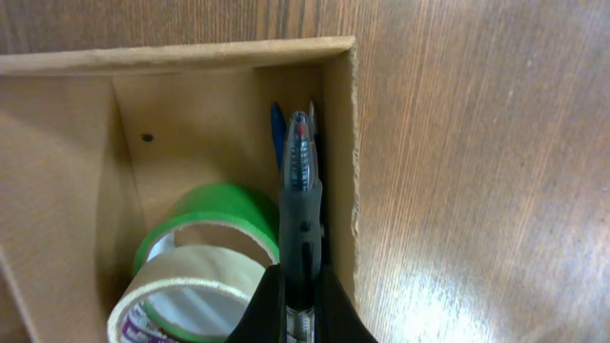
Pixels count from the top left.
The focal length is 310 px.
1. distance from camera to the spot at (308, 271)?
Around 8.5 centimetres.
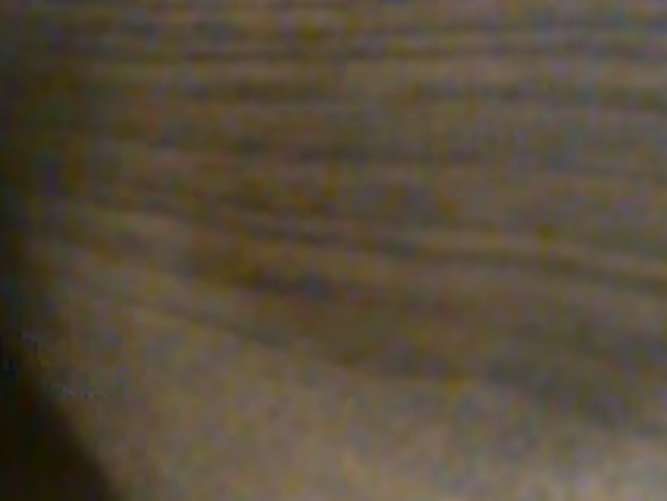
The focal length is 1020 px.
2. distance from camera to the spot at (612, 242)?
Around 10.6 centimetres.
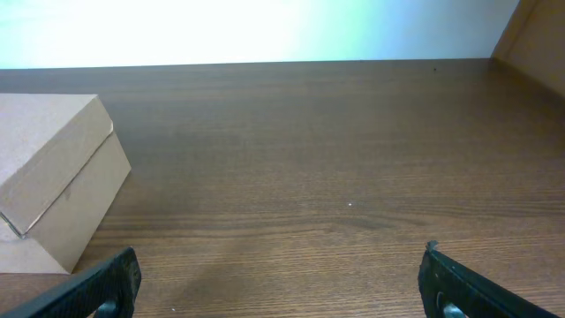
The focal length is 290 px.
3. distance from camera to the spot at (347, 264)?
Around 25.4 centimetres.
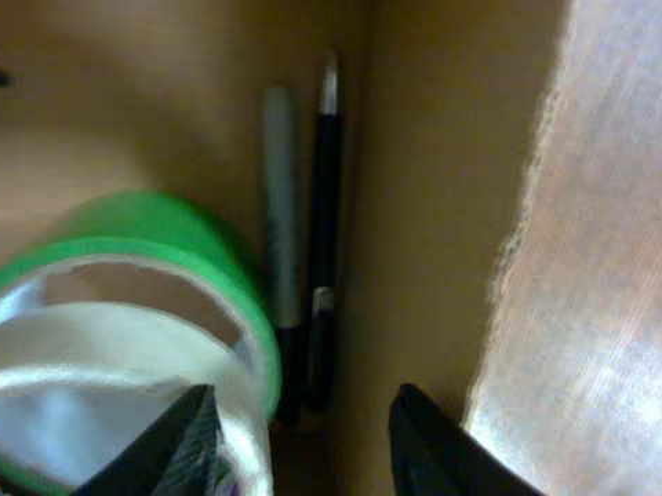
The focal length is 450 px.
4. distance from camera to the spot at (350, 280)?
Around 16.3 centimetres.
